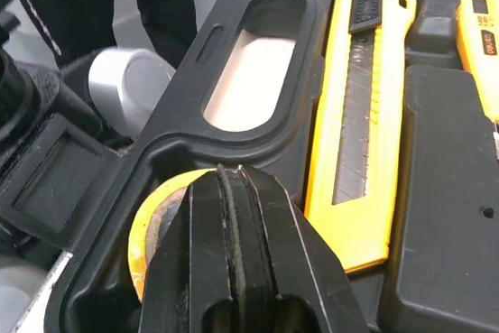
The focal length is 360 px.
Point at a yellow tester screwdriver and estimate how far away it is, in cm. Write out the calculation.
Position in the image: (351, 192)
Opposite edges: (316, 117), (400, 127)
Size in pixels = sqrt((400 - 316)^2 + (127 - 117)^2) = 85 px
Actual size: about 2.6 cm
Distance = focal length * actual size / size in pixels = 360 * 2.6 / 85 = 11.0 cm
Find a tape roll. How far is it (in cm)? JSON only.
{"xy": [154, 215], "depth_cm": 10.0}
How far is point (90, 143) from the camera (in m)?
0.107
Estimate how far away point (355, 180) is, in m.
0.108
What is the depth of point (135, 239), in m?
0.096
